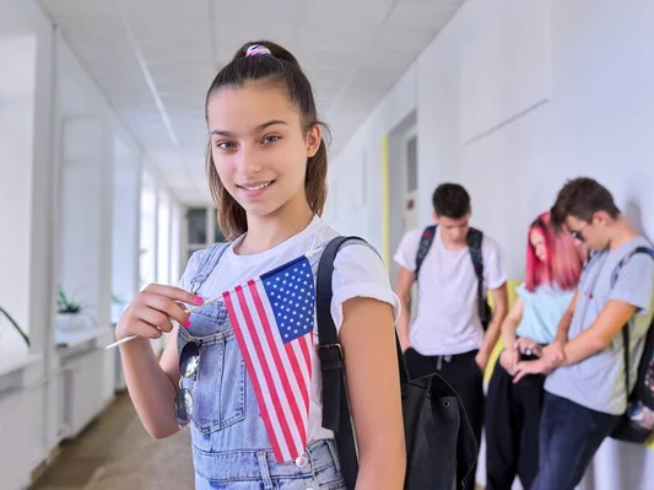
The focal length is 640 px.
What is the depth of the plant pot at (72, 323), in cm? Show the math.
Opposite edges: (55, 323), (89, 322)
Real span ~ 28.6 cm
Apparent span = sqrt((89 - 55)**2 + (323 - 322)**2) = 34 px
Distance from the camera = focal length * real span / apparent span = 640 * 28.6 / 34 = 538.4 cm
